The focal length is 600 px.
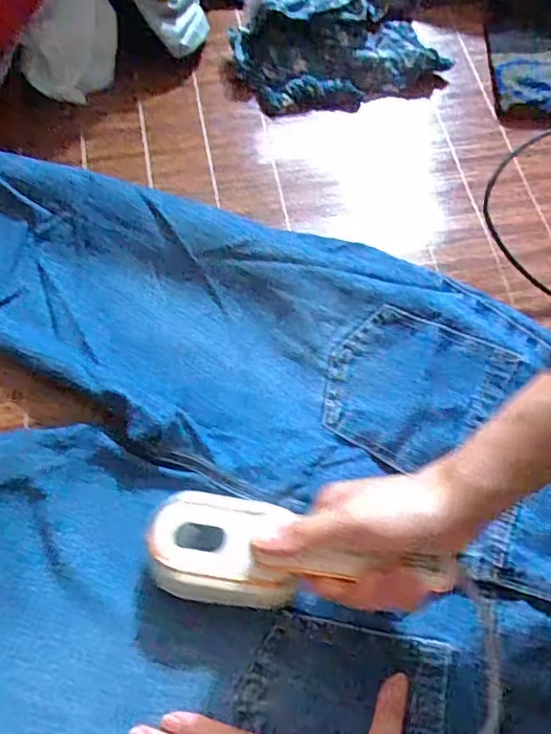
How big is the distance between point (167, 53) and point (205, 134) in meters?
0.100

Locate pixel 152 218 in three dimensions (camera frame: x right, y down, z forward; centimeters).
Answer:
(-10.6, -12.8, 50.8)

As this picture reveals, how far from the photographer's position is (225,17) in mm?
649

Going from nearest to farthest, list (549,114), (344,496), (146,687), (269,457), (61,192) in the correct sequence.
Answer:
(344,496)
(146,687)
(269,457)
(61,192)
(549,114)

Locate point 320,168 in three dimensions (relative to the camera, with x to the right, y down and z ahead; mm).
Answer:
(44, -196, 582)

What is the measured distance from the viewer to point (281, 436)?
1.560 ft

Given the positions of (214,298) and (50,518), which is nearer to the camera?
(50,518)

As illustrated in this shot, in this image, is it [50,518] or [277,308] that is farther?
[277,308]

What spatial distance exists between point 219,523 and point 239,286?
0.202 metres

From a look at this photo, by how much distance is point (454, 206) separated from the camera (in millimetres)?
575

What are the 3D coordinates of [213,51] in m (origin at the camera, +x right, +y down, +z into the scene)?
(-0.068, -0.345, 0.645)

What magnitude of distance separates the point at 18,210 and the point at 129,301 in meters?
0.130

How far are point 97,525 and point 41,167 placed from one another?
12.38 inches

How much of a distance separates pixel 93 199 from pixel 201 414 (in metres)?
0.212

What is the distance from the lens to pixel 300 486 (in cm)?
46.0

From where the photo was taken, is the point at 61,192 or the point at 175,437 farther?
the point at 61,192

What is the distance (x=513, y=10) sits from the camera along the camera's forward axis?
0.712 meters

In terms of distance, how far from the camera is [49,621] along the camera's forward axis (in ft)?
1.372

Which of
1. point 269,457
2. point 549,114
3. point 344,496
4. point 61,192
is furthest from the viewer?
point 549,114

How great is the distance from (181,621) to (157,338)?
22.2cm

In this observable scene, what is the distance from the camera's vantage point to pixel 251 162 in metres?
0.585

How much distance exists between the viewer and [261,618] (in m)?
0.427

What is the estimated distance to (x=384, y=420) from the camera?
47.5 centimetres
